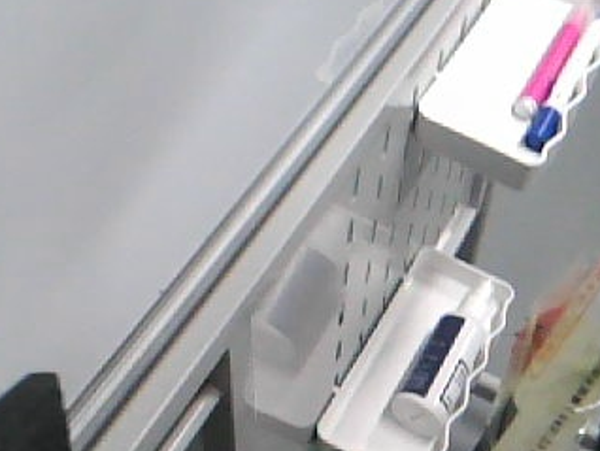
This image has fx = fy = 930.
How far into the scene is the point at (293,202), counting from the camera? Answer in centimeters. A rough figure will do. The point at (293,202) has a depth from the camera of 41 cm.
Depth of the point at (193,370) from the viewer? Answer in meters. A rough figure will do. The z-distance from the camera to the point at (193,370) is 0.37 m.
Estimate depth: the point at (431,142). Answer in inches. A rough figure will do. The point at (431,142) appears at a camera distance of 21 in.
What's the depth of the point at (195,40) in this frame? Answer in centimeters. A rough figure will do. The depth of the point at (195,40) is 27 cm.
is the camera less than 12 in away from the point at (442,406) no
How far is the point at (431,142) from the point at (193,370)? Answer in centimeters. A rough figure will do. The segment joining the point at (431,142) and the point at (193,370) has a length of 23 cm.
